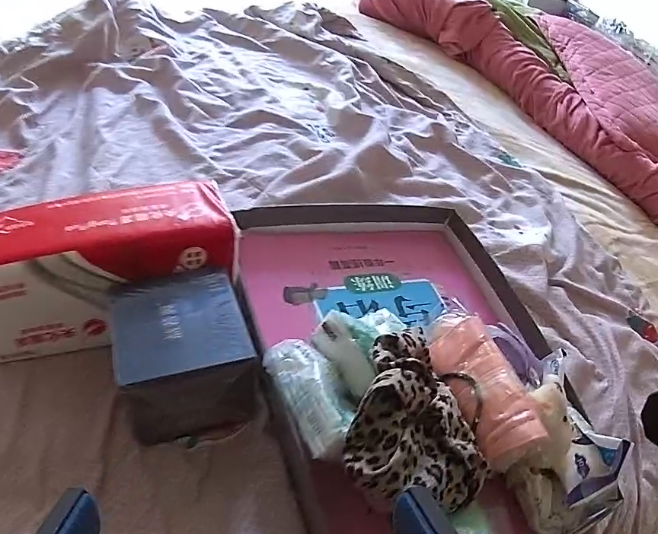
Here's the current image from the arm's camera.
### Depth estimate for the dark blue box at (x=183, y=356), please. Give it in m. Round it.
0.23 metres

### How far away does the point at (x=493, y=277) sit from the point where this was shot, in m? Round it.
0.40 metres

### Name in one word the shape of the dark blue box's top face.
Square

### Answer this for the image: the spot at (x=94, y=365) closer to the camera than the spot at (x=2, y=496)? Write 1 for yes and 0 for no.
0

### The spot at (x=558, y=106) and the cream plush toy at (x=548, y=454): which one is nearer to the camera?
the cream plush toy at (x=548, y=454)

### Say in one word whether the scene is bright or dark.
Bright

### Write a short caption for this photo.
Boxes and small items on a bed

